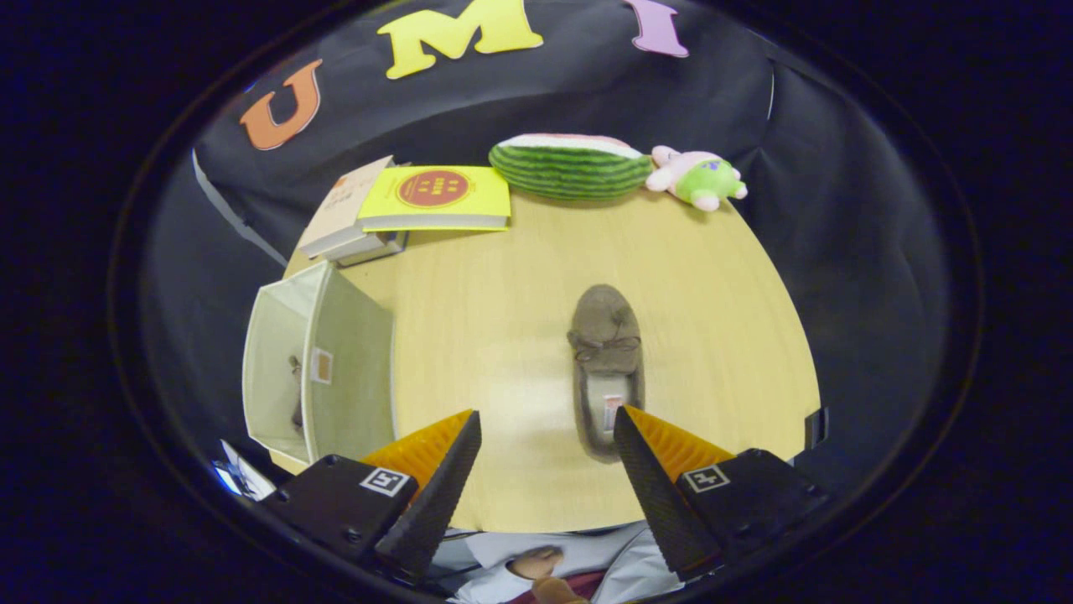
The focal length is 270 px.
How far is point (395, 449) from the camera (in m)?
0.093
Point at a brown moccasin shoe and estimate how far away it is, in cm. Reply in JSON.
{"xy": [605, 365], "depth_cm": 26.3}
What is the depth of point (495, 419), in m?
0.319
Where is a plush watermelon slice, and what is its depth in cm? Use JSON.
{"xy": [570, 166], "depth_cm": 39.4}
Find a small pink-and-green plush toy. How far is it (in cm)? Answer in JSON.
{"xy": [700, 178], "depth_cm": 38.5}
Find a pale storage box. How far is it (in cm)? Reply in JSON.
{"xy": [323, 361], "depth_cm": 22.9}
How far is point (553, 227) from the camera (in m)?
0.472
